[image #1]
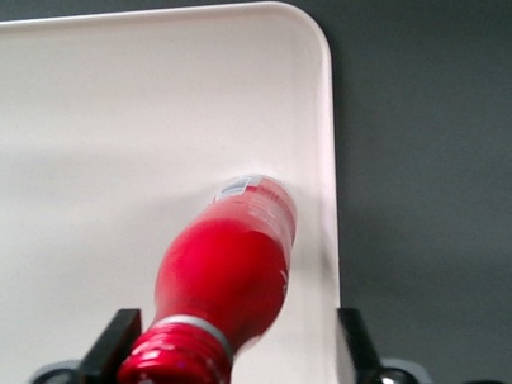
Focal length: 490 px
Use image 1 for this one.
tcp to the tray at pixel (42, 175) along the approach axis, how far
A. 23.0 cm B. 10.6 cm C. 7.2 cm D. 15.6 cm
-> D
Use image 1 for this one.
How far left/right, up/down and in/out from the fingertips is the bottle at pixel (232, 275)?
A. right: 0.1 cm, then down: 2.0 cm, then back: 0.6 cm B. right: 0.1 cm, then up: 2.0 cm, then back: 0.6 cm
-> B
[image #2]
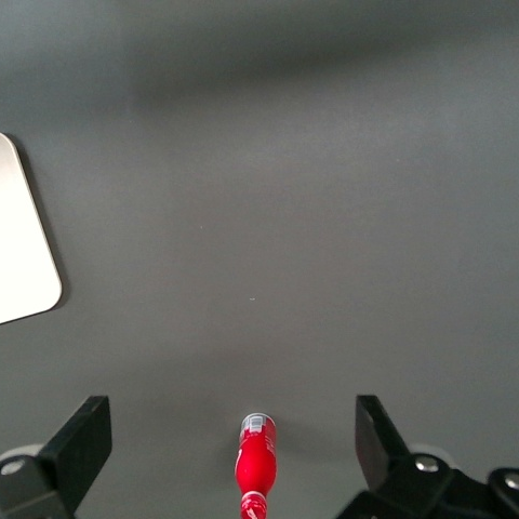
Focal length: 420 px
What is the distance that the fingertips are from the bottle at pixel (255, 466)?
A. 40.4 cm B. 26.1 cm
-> A
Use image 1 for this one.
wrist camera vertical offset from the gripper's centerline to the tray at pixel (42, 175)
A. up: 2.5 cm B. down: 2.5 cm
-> A
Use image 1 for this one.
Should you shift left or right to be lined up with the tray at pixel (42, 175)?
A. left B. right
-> A
